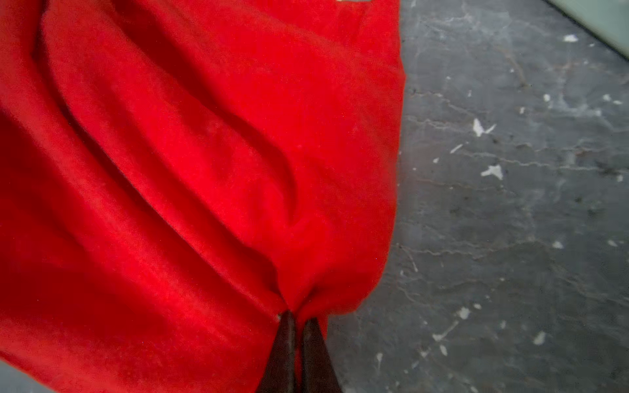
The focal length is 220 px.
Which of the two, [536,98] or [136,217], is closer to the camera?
[136,217]

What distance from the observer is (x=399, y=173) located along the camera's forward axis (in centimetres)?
12.4

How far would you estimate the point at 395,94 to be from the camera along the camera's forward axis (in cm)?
12.4

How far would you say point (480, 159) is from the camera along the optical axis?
0.403 ft

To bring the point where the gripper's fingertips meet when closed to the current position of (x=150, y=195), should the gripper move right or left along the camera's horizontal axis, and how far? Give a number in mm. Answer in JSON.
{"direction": "left", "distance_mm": 66}

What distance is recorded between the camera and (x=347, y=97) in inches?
4.56

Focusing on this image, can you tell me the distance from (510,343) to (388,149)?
11.0cm

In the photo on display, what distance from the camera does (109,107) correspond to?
0.323ft

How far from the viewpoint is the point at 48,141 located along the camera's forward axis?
0.097 m

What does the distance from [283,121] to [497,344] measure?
151 millimetres

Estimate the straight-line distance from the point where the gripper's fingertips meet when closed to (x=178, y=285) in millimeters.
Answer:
57

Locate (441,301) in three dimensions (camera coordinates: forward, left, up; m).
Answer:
(0.115, -0.073, -0.051)

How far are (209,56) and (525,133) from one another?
17.6cm

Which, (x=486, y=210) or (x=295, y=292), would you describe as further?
(x=486, y=210)

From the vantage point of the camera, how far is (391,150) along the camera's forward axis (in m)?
0.121

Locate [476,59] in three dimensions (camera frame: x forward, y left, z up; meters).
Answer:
(0.130, -0.104, 0.076)

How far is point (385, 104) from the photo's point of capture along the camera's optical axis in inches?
4.78

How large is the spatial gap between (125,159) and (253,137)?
0.185 ft

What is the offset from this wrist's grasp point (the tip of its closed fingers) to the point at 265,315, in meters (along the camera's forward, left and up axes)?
(0.012, 0.016, -0.003)

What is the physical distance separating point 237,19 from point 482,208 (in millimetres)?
163

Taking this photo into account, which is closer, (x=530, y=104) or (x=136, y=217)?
(x=136, y=217)

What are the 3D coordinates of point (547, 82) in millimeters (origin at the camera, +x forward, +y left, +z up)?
(126, -141, 61)

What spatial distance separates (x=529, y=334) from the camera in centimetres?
11.0

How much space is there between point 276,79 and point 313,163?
4.5cm

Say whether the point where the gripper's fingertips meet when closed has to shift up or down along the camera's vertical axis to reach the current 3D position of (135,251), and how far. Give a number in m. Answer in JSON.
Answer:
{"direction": "up", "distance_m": 0.027}
